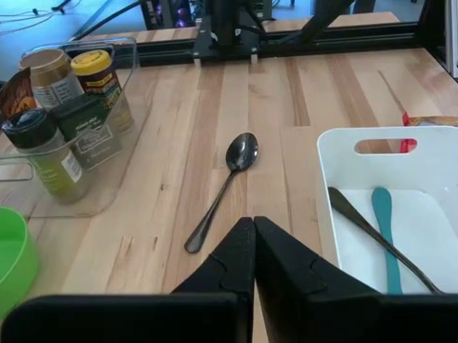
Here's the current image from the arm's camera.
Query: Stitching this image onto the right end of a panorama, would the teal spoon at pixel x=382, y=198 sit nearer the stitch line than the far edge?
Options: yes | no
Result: no
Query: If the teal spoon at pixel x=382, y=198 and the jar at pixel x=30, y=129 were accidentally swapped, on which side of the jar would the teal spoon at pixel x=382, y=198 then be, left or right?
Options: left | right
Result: left
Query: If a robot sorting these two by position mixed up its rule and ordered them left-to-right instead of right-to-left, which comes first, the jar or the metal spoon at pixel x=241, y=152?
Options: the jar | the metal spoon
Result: the jar
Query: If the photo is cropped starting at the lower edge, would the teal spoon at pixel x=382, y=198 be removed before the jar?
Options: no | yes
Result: yes
